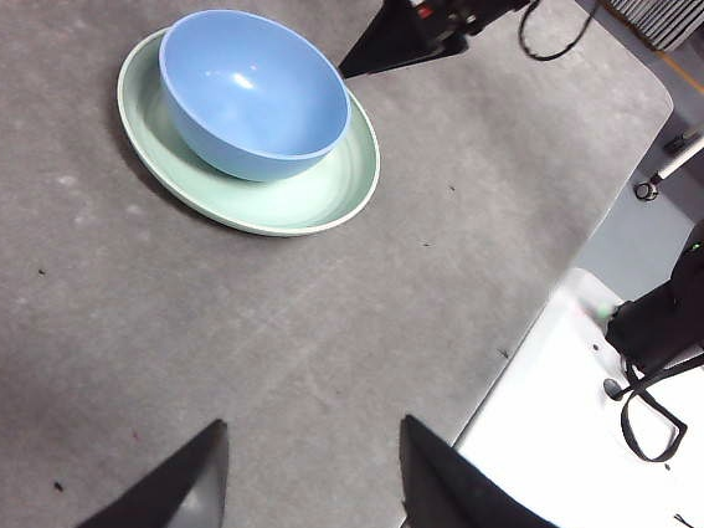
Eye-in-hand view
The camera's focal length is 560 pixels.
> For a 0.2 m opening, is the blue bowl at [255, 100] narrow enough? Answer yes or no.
yes
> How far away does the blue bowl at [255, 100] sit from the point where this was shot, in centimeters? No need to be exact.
45 cm
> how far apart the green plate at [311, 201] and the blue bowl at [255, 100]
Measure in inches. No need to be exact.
4 in
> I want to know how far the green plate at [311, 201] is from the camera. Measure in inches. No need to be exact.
17 in
